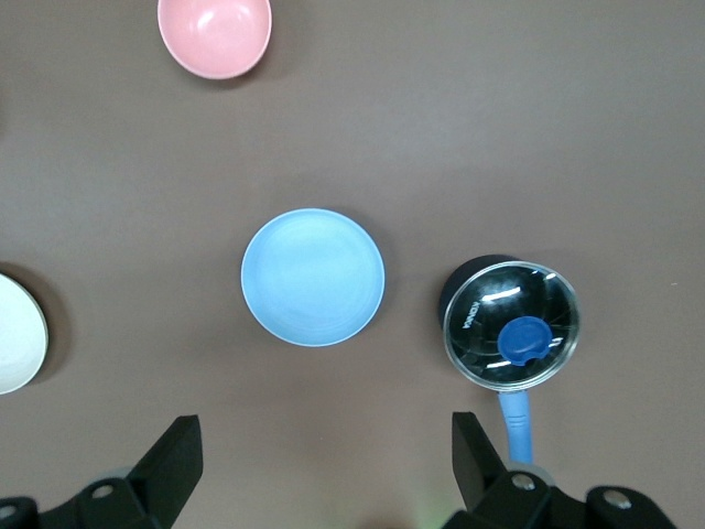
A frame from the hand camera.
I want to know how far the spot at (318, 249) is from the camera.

60.4 cm.

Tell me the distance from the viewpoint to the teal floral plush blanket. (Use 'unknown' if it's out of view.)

unknown

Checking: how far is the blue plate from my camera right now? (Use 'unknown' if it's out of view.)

61.2 cm.

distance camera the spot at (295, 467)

67.8 cm.

